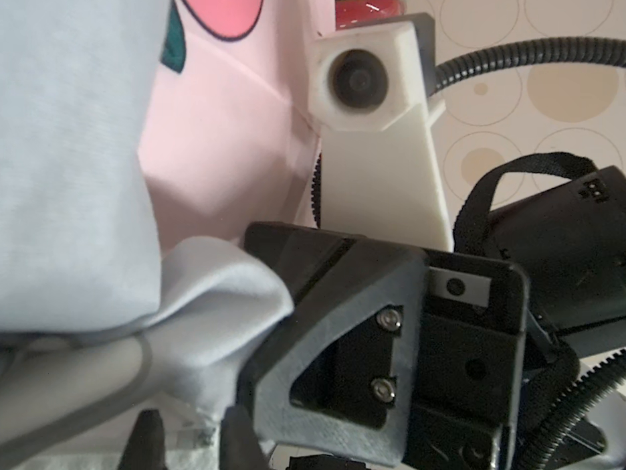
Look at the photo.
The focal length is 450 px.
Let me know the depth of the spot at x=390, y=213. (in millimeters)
about 191 mm
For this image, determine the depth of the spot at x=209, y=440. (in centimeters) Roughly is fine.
about 11 cm
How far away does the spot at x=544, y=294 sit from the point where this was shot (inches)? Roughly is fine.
about 9 in
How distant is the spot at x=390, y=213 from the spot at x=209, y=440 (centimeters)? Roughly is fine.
about 11 cm
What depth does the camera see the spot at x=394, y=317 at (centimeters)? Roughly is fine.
about 16 cm
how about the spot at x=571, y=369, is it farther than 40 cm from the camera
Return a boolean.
false
